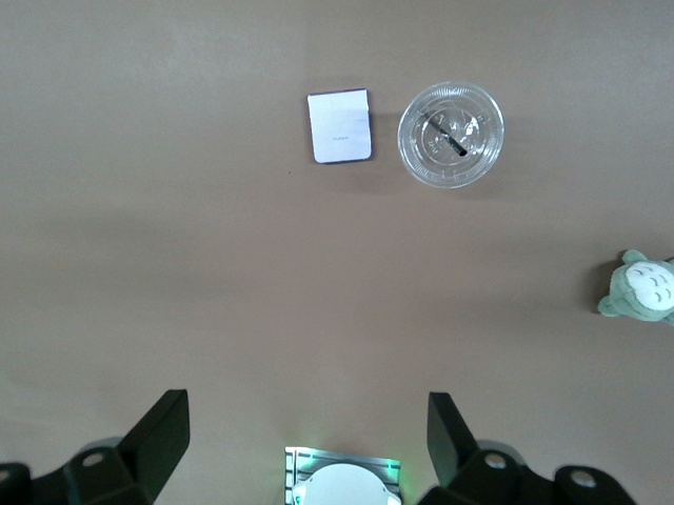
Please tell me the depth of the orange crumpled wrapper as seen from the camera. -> Not in view.
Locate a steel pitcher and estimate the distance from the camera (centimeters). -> Not in the image.
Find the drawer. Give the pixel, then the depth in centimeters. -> Drawer not found.
